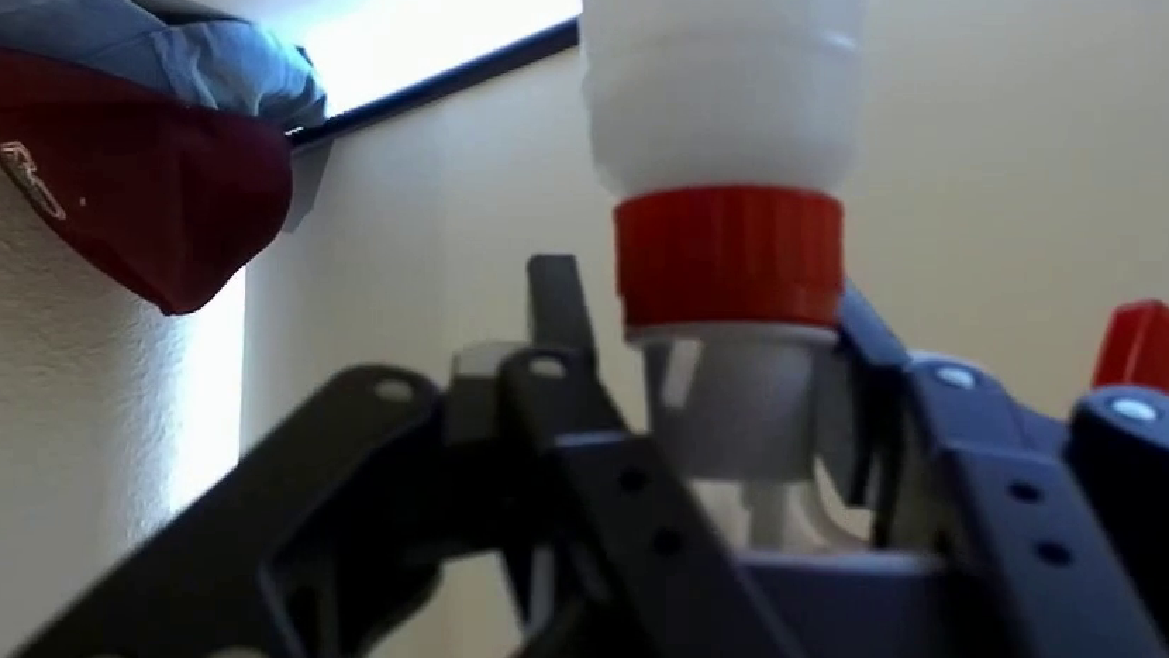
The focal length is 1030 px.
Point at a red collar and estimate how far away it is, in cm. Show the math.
Position in the image: (728, 259)
Endpoints: (617, 263), (841, 255)
Apparent size = √((841 - 617)² + (263 - 255)²) = 224 px
True size ≈ 3.2 cm
Distance = focal length · true size / apparent size = 1030 · 3.2 / 224 = 14.7 cm
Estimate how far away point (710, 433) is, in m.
0.14
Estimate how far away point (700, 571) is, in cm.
8.5
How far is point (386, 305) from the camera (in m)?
0.68
